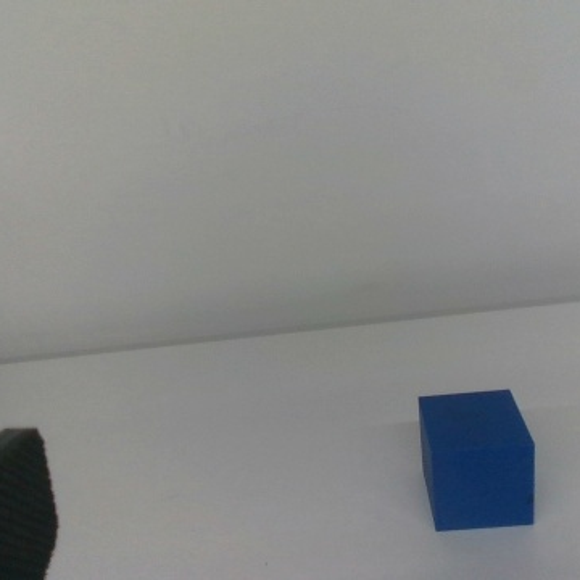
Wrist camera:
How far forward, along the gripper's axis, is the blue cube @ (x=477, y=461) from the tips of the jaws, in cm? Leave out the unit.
19.6
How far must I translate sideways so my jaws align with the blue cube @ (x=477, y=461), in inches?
3.1 right
